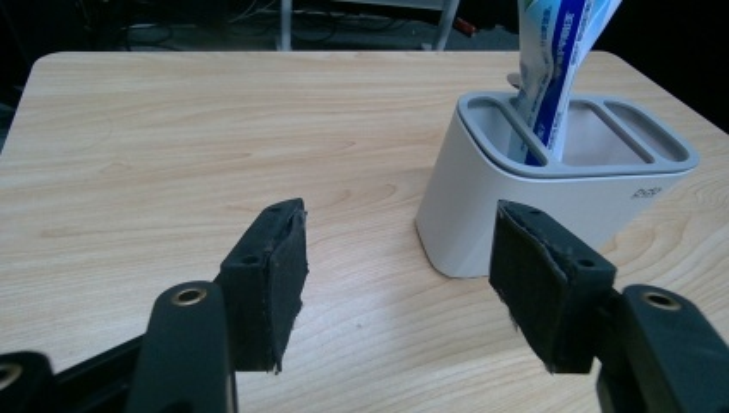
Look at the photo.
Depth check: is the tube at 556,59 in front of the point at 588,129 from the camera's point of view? yes
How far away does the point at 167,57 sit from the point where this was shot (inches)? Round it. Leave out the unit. 16
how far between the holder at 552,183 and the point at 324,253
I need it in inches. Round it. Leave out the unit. 6
